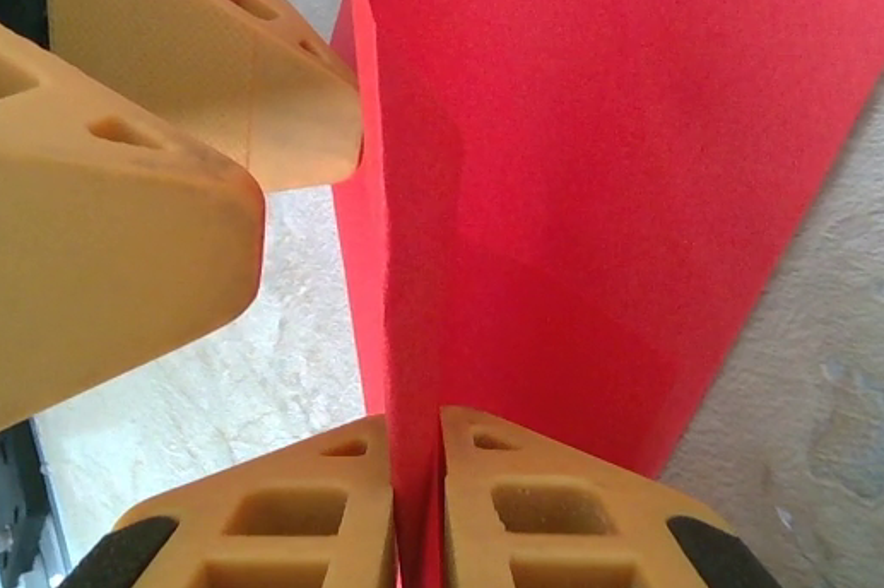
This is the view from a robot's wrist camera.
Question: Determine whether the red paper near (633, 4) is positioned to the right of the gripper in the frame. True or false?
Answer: true

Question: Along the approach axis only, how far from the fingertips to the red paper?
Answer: 2.5 cm

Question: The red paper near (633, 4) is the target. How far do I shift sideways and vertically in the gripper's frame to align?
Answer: right by 2.8 cm, then up by 5.5 cm

